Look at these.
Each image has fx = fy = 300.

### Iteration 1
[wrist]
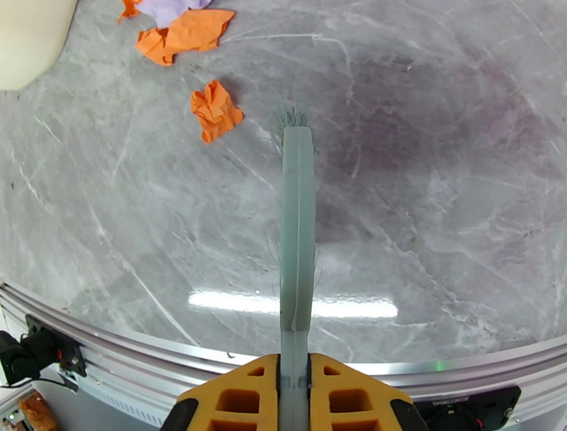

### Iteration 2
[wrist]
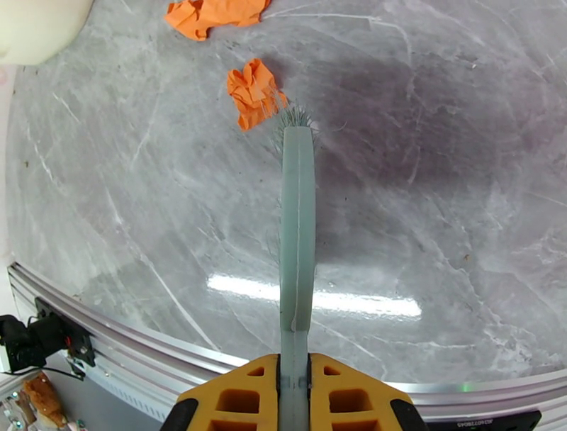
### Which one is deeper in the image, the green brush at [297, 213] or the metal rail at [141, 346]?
the metal rail

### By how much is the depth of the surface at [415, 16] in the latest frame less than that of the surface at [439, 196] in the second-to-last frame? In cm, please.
4.7 centimetres

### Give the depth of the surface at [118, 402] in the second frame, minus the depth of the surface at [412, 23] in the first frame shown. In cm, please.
15.0 centimetres

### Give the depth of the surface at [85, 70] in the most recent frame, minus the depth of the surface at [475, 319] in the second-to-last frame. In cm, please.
4.7 centimetres

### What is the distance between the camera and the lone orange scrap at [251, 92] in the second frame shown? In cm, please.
20.8 centimetres

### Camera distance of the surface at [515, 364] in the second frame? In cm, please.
18.2 centimetres

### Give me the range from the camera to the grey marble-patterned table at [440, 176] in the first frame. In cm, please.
21.6 centimetres

